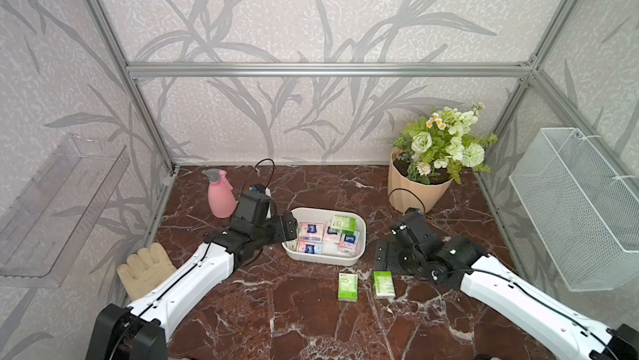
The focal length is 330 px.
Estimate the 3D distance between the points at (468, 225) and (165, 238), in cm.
97.2
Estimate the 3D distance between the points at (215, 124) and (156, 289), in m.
0.76
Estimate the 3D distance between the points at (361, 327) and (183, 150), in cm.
87.6
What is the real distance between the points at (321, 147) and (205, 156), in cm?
44.5
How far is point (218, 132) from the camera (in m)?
1.16
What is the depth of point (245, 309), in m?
0.89
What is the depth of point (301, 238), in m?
1.00
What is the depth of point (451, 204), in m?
1.12
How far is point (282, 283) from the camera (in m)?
0.93
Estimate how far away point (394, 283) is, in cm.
90.6
